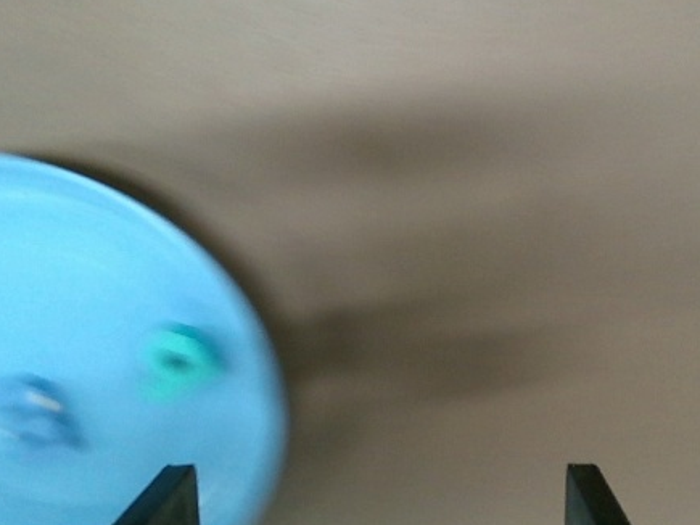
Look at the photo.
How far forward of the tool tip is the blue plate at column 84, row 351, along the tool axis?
Around 8.5 cm
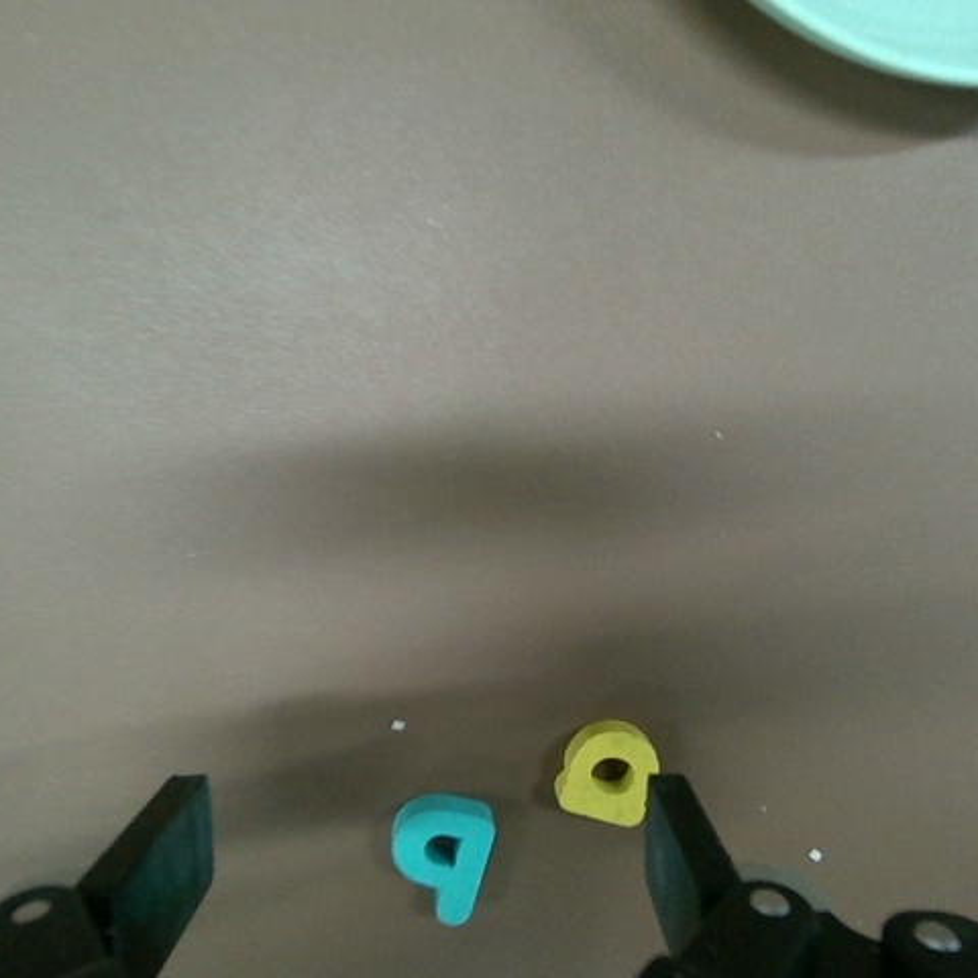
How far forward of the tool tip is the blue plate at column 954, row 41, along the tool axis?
Around 3.8 cm
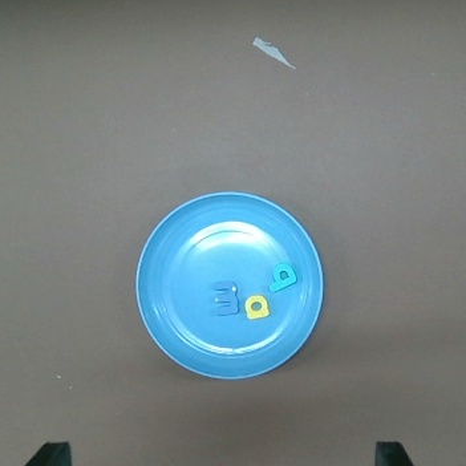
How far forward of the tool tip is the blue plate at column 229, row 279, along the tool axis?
Around 39.5 cm
